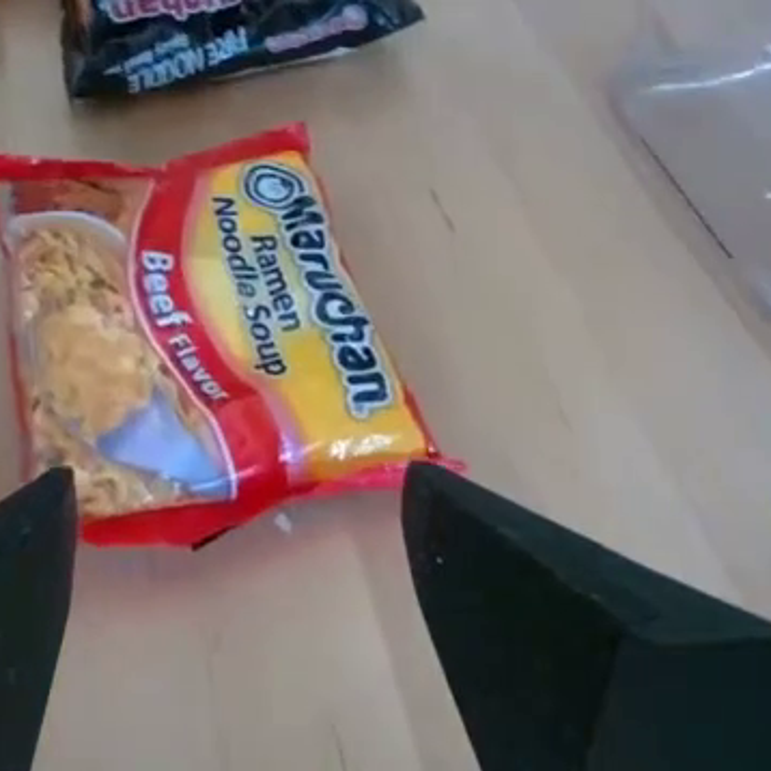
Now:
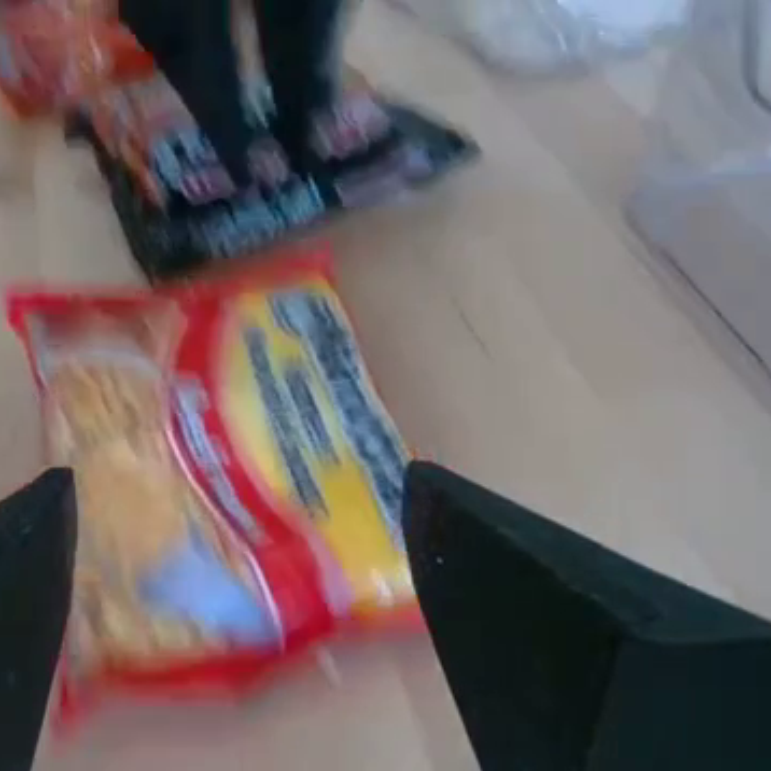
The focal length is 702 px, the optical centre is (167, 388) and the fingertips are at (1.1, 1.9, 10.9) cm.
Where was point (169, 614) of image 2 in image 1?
[130, 471]
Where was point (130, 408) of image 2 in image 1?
[94, 269]
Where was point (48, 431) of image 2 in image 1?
[13, 294]
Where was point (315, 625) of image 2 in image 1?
[271, 485]
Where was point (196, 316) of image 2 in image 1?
[164, 184]
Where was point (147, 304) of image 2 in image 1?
[114, 171]
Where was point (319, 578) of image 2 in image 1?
[278, 441]
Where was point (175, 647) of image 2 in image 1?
[135, 502]
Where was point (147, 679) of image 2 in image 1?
[108, 530]
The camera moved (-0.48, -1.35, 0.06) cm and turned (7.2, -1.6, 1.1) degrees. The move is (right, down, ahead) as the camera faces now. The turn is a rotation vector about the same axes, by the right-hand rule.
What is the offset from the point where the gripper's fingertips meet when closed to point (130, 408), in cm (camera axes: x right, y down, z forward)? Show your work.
In image 1: (94, 269)
Lens distortion: small
Without the rotation = (94, 269) rotated by (-7.2, 1.6, -1.1) degrees = (113, 360)
Parallax in y = 360 - 408 = -48 px
Pixels from centre = 360 - 388 = -28 px
Depth = (focal length · move down - pixels from centre · move ahead) / parallax = (702 · (-1.35) - (-28) · 0.06) / (-48) = (-947.7 - (-1.68)) / (-48) = -946.02 / (-48) = 19.7 cm
Right of the camera = (x - centre x) · depth / focal length = (130 - 167) · 19.7 / 702 = -1.0 cm
Down from the camera = (y - centre y) · depth / focal length = (408 - 388) · 19.7 / 702 = 0.6 cm
Offset = (right, down, depth) - fingertips = (-1.0, 0.6, 19.7) - (1.1, 1.9, 10.9) = (-2.1, -1.3, 8.8) cm
Would closing now pinch that exact spot? no
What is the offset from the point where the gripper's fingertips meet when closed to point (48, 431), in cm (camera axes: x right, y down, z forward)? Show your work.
In image 1: (13, 294)
Lens distortion: small
Without the rotation = (13, 294) rotated by (-7.2, 1.6, -1.1) degrees = (34, 386)
Parallax in y = 386 - 431 = -45 px
Pixels from centre = 386 - 388 = -2 px
Depth = (focal length · move down - pixels from centre · move ahead) / parallax = (702 · (-1.35) - (-2) · 0.06) / (-45) = (-947.7 - (-0.12)) / (-45) = -947.58 / (-45) = 21.1 cm
Right of the camera = (x - centre x) · depth / focal length = (48 - 167) · 21.1 / 702 = -3.6 cm
Down from the camera = (y - centre y) · depth / focal length = (431 - 388) · 21.1 / 702 = 1.3 cm
Offset = (right, down, depth) - fingertips = (-3.6, 1.3, 21.1) - (1.1, 1.9, 10.9) = (-4.7, -0.6, 10.2) cm
Would closing now pinch that exact spot? no
